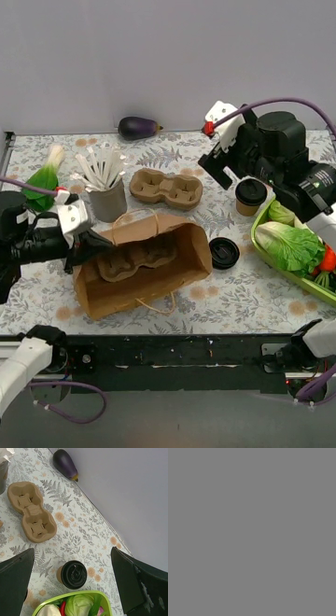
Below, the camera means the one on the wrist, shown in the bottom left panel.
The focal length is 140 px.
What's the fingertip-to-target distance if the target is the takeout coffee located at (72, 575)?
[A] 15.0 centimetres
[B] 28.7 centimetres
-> [B] 28.7 centimetres
